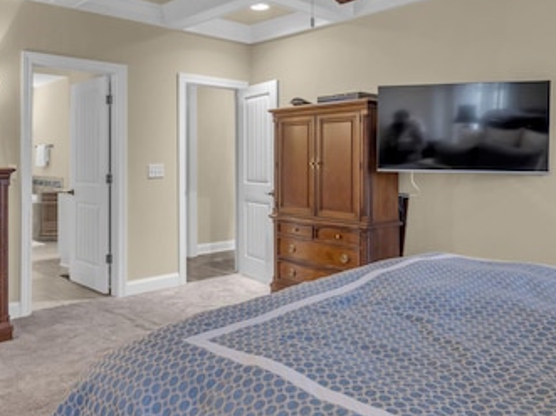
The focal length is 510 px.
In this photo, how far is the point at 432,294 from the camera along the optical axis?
1.98 m

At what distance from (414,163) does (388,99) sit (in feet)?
1.78

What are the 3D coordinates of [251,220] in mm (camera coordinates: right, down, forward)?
(-321, 129, 5699)

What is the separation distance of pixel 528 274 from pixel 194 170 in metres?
5.37

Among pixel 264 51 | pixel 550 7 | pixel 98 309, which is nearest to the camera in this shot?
pixel 550 7

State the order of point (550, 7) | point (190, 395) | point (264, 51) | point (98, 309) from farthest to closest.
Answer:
point (264, 51), point (98, 309), point (550, 7), point (190, 395)

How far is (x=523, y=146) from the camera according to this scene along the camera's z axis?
147 inches

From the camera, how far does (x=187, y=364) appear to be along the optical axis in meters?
1.34

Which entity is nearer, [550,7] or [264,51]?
[550,7]

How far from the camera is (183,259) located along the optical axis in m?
5.34

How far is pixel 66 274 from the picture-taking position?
5752 millimetres

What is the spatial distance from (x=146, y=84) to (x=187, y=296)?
2103 millimetres

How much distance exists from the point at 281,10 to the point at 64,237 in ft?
12.1

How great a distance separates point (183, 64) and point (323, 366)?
4427 mm

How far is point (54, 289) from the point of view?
5.10 m

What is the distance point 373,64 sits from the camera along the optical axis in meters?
4.68

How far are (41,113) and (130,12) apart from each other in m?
4.78

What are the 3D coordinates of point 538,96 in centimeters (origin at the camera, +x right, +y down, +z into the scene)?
(176, -78, 367)

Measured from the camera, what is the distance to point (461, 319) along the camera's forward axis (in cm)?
172

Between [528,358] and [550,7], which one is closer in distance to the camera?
[528,358]

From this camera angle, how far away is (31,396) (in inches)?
109

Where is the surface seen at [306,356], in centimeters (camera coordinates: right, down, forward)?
(7, 38, 135)

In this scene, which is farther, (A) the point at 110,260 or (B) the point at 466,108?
(A) the point at 110,260
